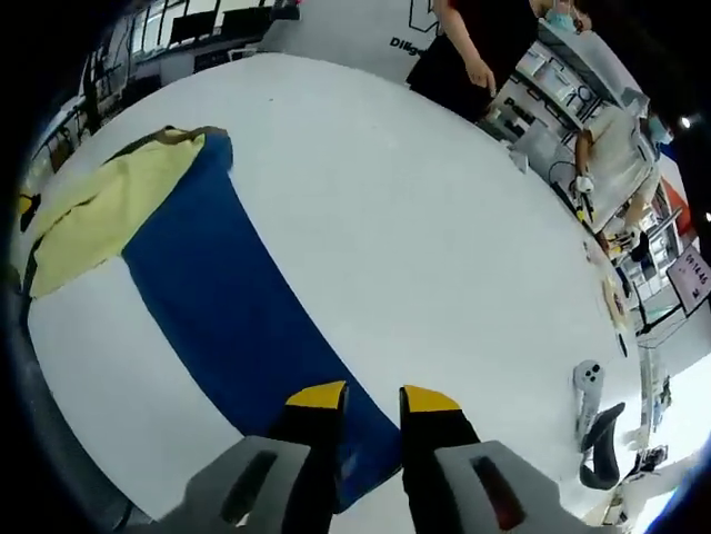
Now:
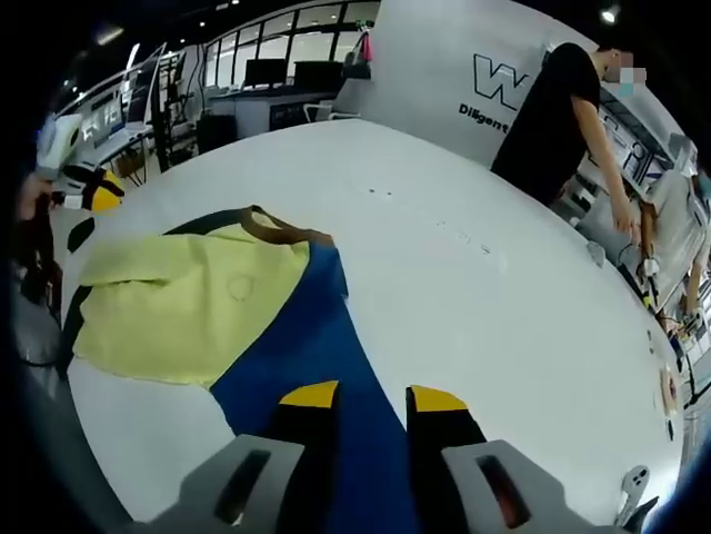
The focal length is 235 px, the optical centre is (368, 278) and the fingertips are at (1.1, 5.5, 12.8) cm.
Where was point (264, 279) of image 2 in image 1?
[169, 166]
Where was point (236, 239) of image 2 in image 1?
[151, 150]
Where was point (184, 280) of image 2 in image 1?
[110, 188]
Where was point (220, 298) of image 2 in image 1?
[135, 189]
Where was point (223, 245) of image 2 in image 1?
[141, 155]
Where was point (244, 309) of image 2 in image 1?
[153, 190]
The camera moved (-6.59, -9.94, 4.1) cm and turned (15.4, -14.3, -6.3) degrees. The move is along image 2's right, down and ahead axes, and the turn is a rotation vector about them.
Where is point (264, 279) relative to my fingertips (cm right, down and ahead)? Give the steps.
Match in image 1: (169, 166)
Lens distortion: too large to triangulate
Depth ≈ 22.6 cm
Right of the camera ≈ -10.7 cm
Down from the camera ≈ 0.2 cm
From the fingertips = (right, down, depth) - fingertips = (-10.7, 0.2, 22.6) - (1.1, 5.5, 12.8) = (-11.8, -5.3, 9.8) cm
Between the fingers? no
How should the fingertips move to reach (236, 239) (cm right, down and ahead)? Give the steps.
Match in image 1: (151, 150)
Lens distortion: too large to triangulate
Depth ≈ 25.9 cm
Right of the camera ≈ -16.7 cm
Down from the camera ≈ -4.8 cm
From the fingertips = (right, down, depth) - fingertips = (-16.7, -4.8, 25.9) - (1.1, 5.5, 12.8) = (-17.8, -10.3, 13.1) cm
Between the fingers? no
